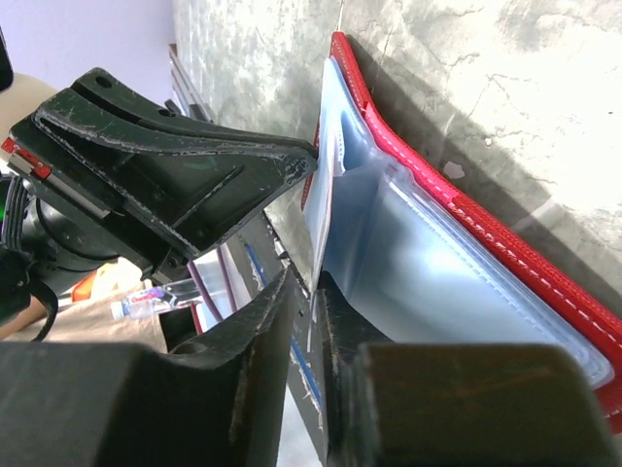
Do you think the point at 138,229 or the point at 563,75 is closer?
the point at 563,75

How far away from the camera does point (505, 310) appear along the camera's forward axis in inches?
3.78

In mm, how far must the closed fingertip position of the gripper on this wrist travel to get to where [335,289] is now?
32

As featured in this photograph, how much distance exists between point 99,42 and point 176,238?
546mm

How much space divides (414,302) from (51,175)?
0.165 m

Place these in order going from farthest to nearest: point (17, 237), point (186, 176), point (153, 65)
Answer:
1. point (153, 65)
2. point (17, 237)
3. point (186, 176)

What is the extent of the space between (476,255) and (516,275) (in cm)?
1.1

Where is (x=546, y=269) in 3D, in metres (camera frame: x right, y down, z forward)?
(0.053, 0.009, 0.088)

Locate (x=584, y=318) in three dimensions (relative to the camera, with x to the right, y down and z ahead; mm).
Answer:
(58, 19, 82)

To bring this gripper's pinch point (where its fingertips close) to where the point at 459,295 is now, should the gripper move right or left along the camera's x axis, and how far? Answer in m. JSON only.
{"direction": "right", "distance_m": 0.046}

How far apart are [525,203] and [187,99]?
562 mm

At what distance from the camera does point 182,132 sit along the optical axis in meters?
0.188

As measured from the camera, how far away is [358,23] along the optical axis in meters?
0.148

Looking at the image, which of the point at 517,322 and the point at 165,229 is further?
the point at 165,229

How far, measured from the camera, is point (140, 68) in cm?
62.6

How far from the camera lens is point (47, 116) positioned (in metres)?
0.160

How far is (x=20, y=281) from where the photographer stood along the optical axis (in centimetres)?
20.7

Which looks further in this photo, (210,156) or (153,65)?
(153,65)

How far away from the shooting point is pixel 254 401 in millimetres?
78

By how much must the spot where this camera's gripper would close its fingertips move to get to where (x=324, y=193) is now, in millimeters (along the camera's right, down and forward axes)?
(8, -35, 13)

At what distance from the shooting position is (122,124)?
0.178 metres

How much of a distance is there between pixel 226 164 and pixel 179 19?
442mm

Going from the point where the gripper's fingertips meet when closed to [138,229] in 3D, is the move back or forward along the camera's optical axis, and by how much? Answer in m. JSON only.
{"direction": "forward", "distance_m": 0.053}

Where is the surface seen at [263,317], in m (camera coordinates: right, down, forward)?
(-0.014, 0.022, 0.097)

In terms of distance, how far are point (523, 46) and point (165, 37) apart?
0.659 metres

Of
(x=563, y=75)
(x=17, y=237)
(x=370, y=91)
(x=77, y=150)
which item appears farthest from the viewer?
(x=17, y=237)

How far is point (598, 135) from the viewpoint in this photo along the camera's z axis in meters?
0.079
